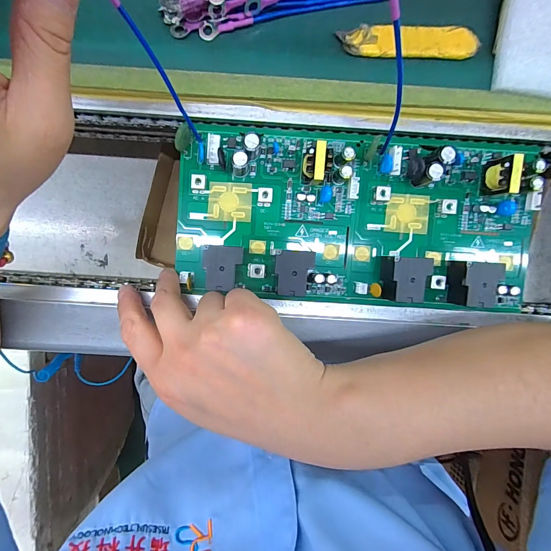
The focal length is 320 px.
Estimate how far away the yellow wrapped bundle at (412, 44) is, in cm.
21.6
